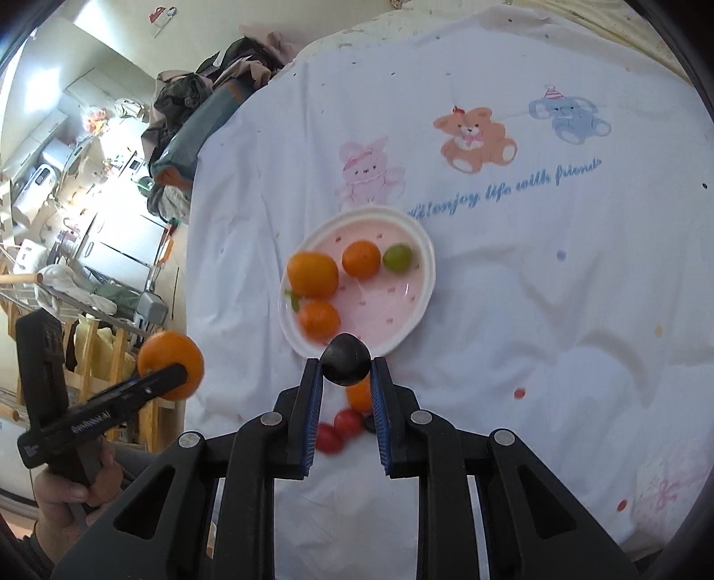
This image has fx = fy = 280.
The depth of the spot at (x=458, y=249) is 26.7 cm.
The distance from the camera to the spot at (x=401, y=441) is 7.3 cm.
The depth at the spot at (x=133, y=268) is 192.7 cm.
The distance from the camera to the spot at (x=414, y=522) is 17.1 cm.
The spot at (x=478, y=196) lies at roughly 27.2 cm from the camera.
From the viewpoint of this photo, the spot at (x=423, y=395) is 23.6 cm away.
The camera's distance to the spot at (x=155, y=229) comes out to 218.8 cm.
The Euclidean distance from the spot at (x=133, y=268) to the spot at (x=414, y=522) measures 268.4 cm.
